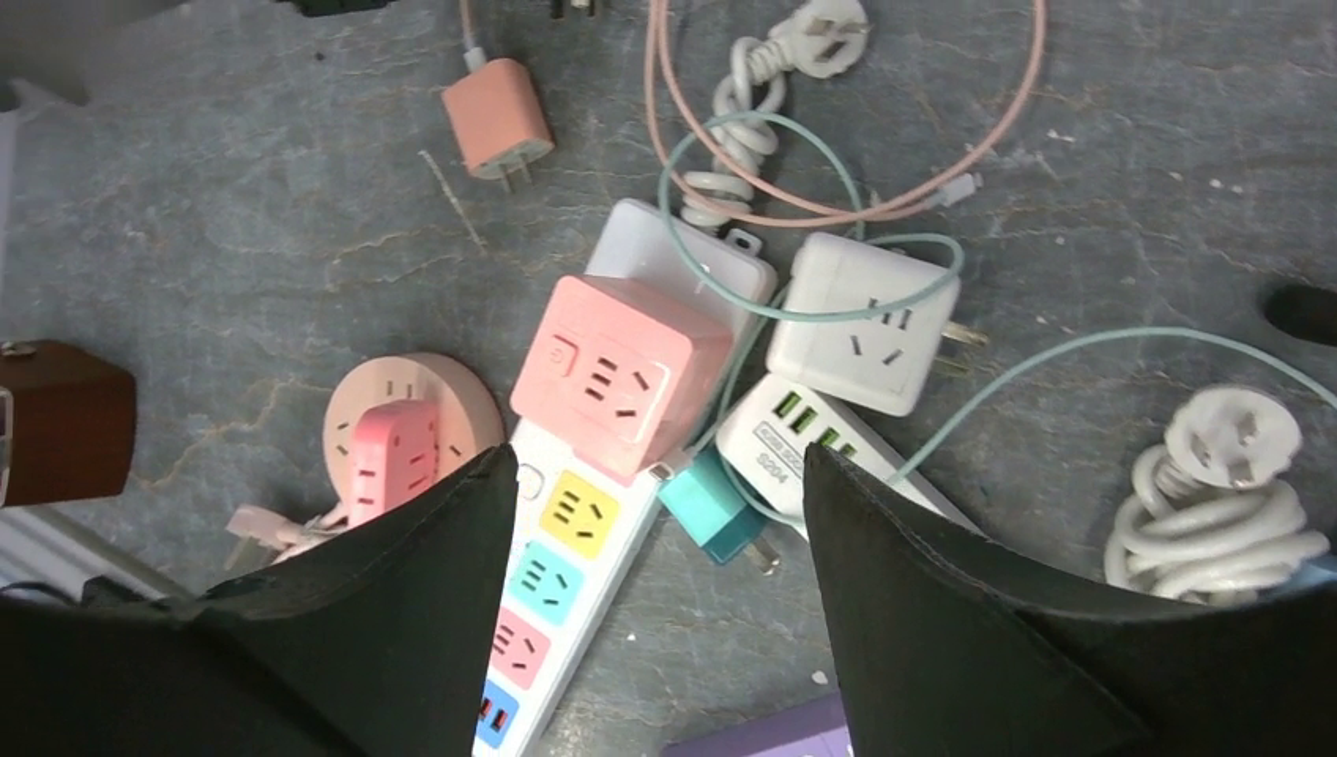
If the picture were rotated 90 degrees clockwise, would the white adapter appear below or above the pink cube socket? below
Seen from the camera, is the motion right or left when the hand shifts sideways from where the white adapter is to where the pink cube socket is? left
